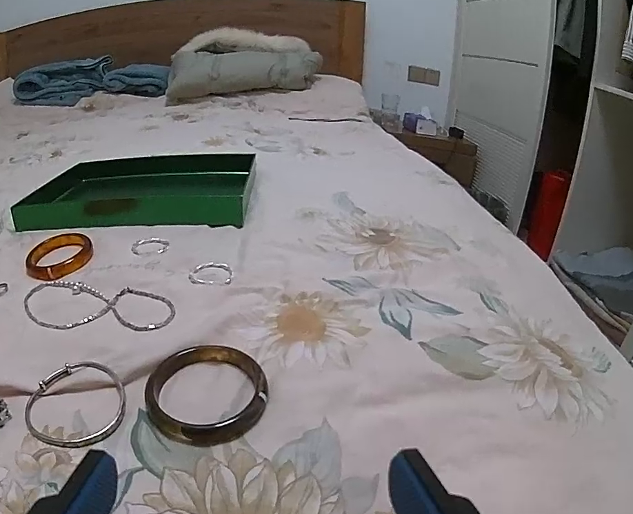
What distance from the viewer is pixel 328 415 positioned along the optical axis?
23.8 cm

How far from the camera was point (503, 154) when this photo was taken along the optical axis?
1599 millimetres

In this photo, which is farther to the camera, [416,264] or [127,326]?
[416,264]

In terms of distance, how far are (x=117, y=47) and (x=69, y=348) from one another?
190.7cm

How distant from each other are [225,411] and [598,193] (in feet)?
4.950

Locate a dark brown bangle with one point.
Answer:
[207,394]

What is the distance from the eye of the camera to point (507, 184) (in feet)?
5.182

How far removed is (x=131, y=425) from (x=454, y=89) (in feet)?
7.135

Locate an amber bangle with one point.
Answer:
[58,255]

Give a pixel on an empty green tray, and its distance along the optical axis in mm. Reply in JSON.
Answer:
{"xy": [136, 217], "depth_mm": 452}

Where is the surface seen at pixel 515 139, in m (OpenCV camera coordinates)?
(0.784, -0.487, 1.498)

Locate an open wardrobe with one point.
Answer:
[631,102]

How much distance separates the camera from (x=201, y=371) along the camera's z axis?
0.264 meters

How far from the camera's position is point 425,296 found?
1.185 feet

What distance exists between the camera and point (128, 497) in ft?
0.575

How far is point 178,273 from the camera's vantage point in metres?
0.369

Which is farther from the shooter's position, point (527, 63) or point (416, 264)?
point (527, 63)

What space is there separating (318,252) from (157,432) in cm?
24.7

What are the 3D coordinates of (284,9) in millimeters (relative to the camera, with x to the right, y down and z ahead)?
(-100, -1146, 1708)

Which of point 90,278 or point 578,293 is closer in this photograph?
point 90,278

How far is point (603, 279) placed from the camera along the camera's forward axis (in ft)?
3.867
